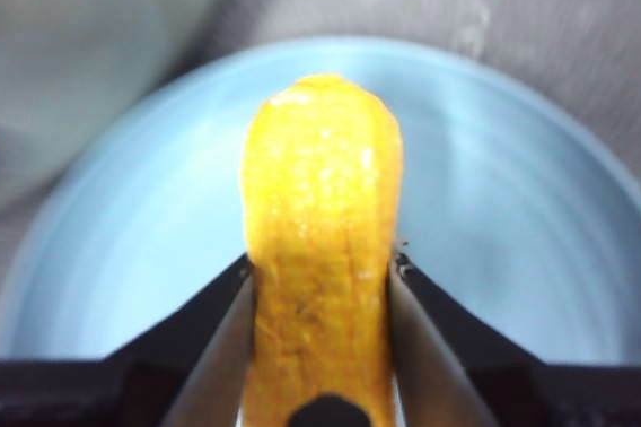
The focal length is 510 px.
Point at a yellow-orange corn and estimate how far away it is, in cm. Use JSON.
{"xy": [324, 150], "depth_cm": 11.1}
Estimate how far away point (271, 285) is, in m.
0.111
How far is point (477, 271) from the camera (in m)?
0.160
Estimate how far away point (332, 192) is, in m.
0.108
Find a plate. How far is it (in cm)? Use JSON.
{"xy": [524, 218], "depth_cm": 16.1}
